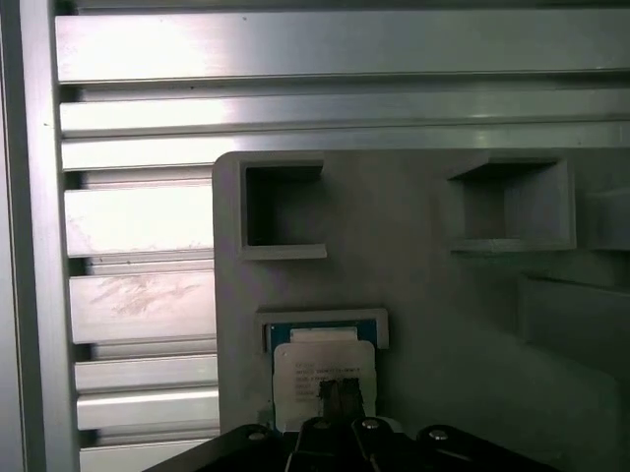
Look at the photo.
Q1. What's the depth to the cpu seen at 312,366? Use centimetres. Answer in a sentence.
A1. The cpu seen at 312,366 appears at a camera distance of 16 cm.

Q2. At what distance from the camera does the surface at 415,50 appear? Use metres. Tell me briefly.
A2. The surface at 415,50 sits 0.19 m from the camera.

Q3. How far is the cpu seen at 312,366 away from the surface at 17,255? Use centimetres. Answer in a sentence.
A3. The direct distance between the cpu seen at 312,366 and the surface at 17,255 works out to 14 cm.

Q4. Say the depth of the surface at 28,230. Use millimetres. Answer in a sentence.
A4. The range from the camera to the surface at 28,230 is 177 mm.

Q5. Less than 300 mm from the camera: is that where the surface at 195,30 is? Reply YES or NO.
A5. YES

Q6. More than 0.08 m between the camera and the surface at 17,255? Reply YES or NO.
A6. YES

